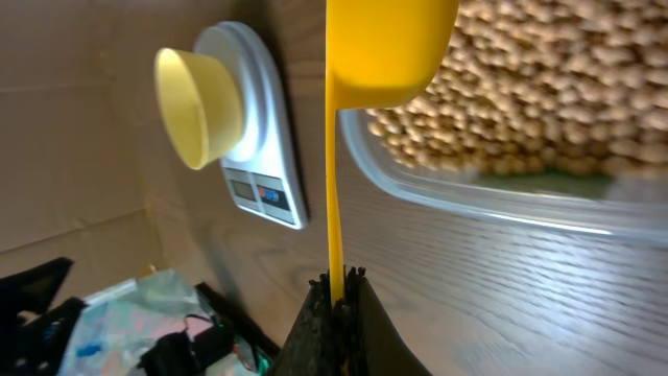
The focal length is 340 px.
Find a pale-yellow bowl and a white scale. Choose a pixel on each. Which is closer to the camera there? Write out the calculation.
Pale-yellow bowl: pixel (195, 88), depth ≈ 28.8 cm
White scale: pixel (258, 167), depth ≈ 37.6 cm
Comparison: 28.8 < 37.6
Closer: pale-yellow bowl
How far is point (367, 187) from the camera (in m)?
0.286
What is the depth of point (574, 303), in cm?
18.7
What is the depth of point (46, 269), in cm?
36.6
